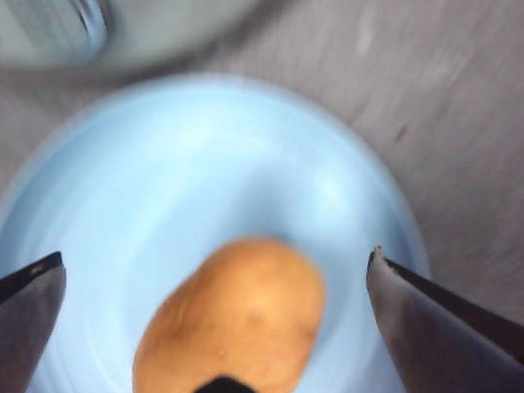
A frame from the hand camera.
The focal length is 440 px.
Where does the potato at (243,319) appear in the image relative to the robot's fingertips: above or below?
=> Below
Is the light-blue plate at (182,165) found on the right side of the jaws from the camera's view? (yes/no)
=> No
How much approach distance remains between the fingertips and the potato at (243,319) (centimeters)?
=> Around 1.4 centimeters
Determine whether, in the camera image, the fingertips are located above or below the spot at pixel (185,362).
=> Above
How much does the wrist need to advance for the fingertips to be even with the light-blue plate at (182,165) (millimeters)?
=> Around 105 millimeters
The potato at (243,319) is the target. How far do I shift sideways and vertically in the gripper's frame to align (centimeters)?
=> 0.9 centimeters to the right, then 3.2 centimeters down
